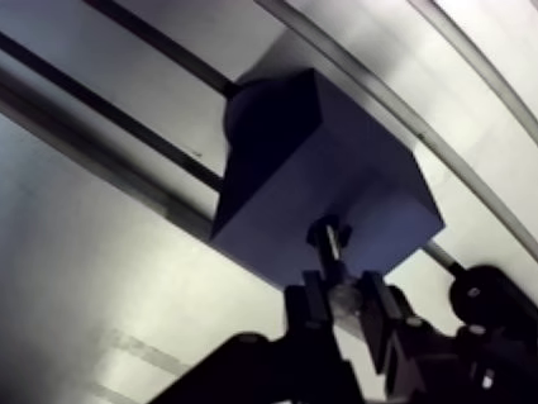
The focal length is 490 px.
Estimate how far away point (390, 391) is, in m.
0.141
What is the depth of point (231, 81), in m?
0.244
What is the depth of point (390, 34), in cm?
21.8
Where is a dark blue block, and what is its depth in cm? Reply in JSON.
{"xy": [319, 164], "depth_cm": 18.8}
